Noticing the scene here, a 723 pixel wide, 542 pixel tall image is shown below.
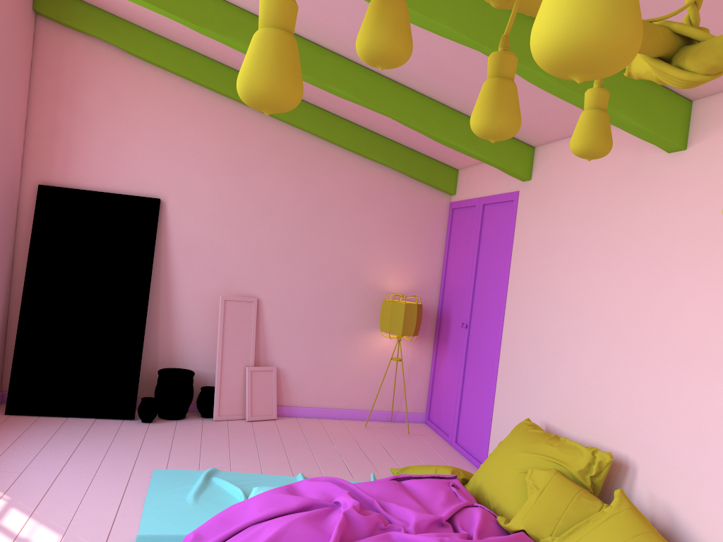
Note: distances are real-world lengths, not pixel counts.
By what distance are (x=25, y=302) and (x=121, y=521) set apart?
2.96 metres

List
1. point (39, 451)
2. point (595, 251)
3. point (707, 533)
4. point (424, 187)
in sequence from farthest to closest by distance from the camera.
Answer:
point (424, 187) → point (39, 451) → point (595, 251) → point (707, 533)

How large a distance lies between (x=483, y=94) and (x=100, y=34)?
599 centimetres

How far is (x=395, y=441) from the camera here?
252 inches

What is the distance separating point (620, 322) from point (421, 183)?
3.52 m

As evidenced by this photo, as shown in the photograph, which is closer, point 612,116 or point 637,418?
point 612,116

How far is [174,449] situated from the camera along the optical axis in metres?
5.41

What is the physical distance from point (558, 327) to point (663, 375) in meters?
1.17

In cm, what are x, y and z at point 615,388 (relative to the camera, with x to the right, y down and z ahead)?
(162, 71, 401)

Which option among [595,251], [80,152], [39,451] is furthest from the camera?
[80,152]

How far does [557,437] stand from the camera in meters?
4.25

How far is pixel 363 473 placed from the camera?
211 inches

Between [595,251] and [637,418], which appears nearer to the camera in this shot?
[637,418]

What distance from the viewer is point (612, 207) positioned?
4223mm

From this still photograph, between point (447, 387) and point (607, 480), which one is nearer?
point (607, 480)

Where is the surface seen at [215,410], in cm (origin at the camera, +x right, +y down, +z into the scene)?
(-149, 135, 641)

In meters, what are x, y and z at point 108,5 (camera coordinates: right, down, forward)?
(-2.39, -2.58, 5.92)

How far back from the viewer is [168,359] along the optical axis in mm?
6586

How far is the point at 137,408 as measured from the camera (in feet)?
21.4

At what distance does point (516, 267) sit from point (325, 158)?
2526 millimetres

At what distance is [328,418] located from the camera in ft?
22.9

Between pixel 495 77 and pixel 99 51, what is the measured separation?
609 cm

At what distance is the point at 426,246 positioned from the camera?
7.16 m
